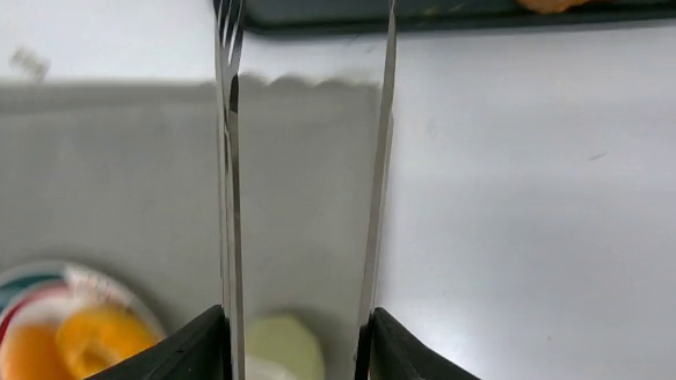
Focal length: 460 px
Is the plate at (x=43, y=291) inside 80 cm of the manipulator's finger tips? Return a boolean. True
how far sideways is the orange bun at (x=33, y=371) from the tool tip Left by 22.2 cm
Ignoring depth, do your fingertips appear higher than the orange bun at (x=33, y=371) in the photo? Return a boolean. True
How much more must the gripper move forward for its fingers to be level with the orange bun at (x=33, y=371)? 8.1 cm
